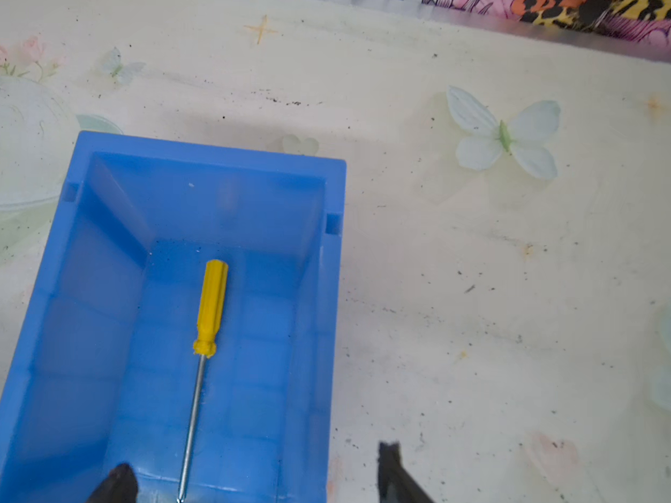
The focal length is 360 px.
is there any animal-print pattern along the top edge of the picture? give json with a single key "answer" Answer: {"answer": "yes"}
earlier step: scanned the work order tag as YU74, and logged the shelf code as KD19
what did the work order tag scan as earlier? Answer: the work order tag scanned as YU74.
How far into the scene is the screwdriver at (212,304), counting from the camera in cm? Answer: about 25.6 cm
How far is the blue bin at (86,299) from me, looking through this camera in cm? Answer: about 18.4 cm
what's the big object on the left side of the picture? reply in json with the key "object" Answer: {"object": "blue plastic bin"}
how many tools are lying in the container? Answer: just one
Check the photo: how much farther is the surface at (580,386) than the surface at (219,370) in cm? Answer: about 4.9 cm
